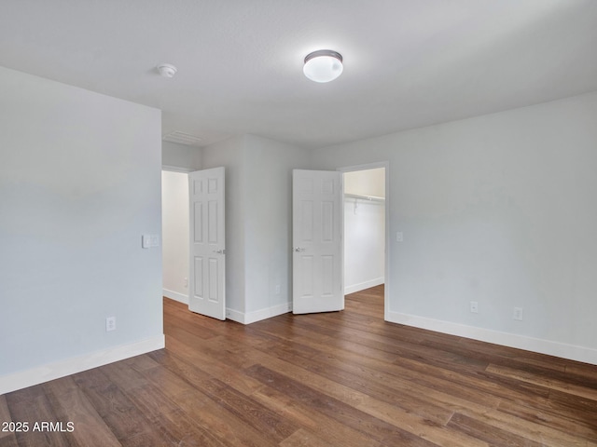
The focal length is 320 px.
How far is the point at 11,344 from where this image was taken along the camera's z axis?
7.89 feet

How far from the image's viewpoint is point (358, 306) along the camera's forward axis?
4910 millimetres

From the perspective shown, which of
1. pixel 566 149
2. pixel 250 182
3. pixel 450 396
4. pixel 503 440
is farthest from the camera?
pixel 250 182

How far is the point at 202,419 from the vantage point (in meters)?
2.08

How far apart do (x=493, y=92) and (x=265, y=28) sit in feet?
7.17

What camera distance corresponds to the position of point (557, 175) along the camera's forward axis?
3.05 m

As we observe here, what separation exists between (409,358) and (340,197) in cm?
246

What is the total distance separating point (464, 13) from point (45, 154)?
3.18 m

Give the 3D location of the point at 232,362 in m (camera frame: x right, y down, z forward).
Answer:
(-0.61, 1.29, 2.92)

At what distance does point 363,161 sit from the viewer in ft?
14.6

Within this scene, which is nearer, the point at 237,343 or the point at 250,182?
the point at 237,343

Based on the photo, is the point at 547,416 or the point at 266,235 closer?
the point at 547,416

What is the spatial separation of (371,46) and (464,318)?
3.05 metres

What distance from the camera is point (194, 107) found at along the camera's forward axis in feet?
10.4

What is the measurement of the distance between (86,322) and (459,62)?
369 cm

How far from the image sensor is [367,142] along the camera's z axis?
441 cm

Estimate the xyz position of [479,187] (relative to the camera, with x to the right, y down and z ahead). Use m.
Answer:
(2.01, -0.40, 3.50)

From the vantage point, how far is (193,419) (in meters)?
2.08

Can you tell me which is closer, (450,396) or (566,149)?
(450,396)

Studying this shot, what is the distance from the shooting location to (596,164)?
2.86 m

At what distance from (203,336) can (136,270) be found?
3.65ft

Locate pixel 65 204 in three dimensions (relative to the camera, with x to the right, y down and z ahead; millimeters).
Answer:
(-1981, -163, 2684)

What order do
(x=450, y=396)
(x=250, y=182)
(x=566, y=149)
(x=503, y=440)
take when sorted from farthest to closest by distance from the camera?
(x=250, y=182)
(x=566, y=149)
(x=450, y=396)
(x=503, y=440)
